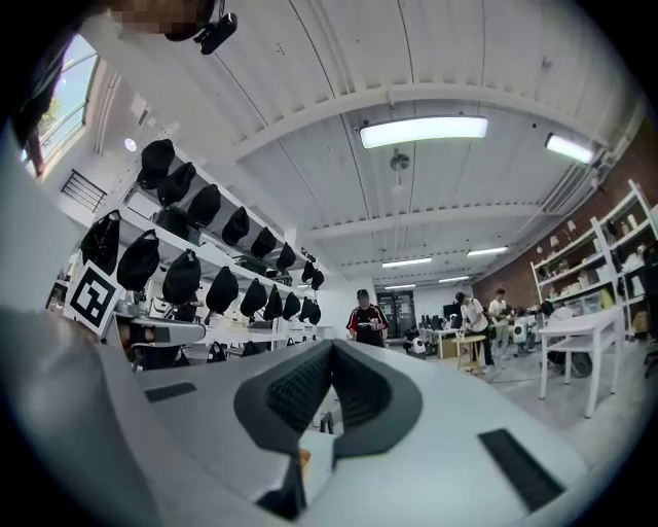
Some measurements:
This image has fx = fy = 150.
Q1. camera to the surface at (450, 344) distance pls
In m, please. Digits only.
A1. 3.24

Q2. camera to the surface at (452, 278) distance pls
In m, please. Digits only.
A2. 4.13

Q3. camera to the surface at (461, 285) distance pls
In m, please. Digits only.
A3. 4.20

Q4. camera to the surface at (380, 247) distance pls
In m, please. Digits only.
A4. 3.66

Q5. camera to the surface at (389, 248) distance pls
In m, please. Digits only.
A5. 3.68

